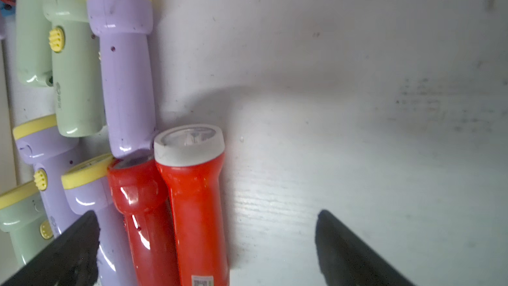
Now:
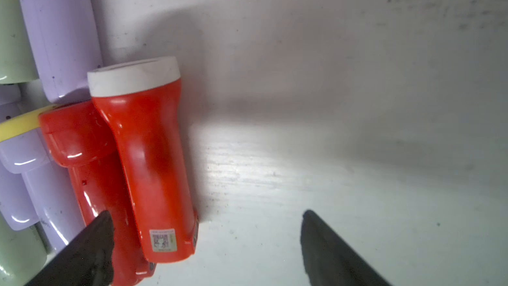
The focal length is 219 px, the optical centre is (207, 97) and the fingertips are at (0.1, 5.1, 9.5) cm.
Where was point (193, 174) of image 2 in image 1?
[227, 225]
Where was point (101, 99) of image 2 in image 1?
[165, 166]
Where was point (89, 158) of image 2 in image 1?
[146, 208]
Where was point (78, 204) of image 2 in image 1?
[129, 246]
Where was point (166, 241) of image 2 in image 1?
out of view
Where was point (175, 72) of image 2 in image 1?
[221, 146]
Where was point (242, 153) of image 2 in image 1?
[272, 210]
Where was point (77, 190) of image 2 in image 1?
[131, 235]
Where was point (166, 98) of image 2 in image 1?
[214, 168]
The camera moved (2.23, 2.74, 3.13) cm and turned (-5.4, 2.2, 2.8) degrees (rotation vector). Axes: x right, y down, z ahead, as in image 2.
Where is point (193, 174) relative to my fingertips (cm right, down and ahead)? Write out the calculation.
In image 1: (227, 225)
Lens distortion: small
With the camera's turn undone = (227, 225) rotated by (5.4, -2.2, -2.8) degrees = (223, 197)
Disparity in x = 223 − 193 = 30 px
Pixels from centre = 223 − 207 = 16 px
Depth = (focal length × move right − pixels from centre × move ahead) / disparity = (219 × 2.23 − 16 × 3.13) / 30 = (488.37 − 50.08) / 30 = 438.29 / 30 = 14.6 cm
Right of the camera ≈ -1.0 cm
Down from the camera ≈ 4.8 cm
From the fingertips = (right, down, depth) − fingertips = (-1.0, 4.8, 14.6) − (0.1, 5.1, 9.5) = (-1.1, -0.3, 5.1) cm
Between the fingers? no
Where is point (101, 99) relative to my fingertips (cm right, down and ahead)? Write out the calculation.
In image 1: (165, 166)
Lens distortion: small
With the camera's turn undone = (165, 166) rotated by (5.4, -2.2, -2.8) degrees = (160, 146)
Disparity in x = 160 − 101 = 59 px
Pixels from centre = 160 − 207 = -47 px
Depth = (focal length × move right − pixels from centre × move ahead) / disparity = (219 × 2.23 − (-47) × 3.13) / 59 = (488.37 − (-147.11)) / 59 = 635.48 / 59 = 10.8 cm
Right of the camera = (x − centre x) × depth / focal length = (101 − 207) × 10.8 / 219 = -5.2 cm
Down from the camera = (y − centre y) × depth / focal length = (99 − 97) × 10.8 / 219 = 0.1 cm
From the fingertips = (right, down, depth) − fingertips = (-5.2, 0.1, 10.8) − (0.1, 5.1, 9.5) = (-5.3, -5.0, 1.3) cm
Between the fingers? no
